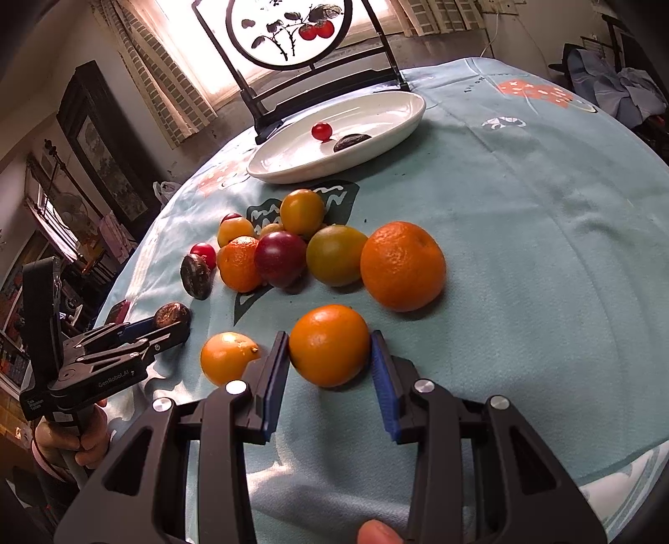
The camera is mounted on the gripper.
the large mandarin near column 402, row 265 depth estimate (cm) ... 11
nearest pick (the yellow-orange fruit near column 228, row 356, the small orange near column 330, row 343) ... small orange
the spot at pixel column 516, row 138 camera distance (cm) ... 16
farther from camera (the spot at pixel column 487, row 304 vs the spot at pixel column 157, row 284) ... spot at pixel column 157, row 284
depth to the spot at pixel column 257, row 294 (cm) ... 20
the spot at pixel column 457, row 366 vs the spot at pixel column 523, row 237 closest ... spot at pixel column 457, row 366
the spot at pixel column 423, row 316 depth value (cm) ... 13
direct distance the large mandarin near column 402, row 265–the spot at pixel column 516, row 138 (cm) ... 19
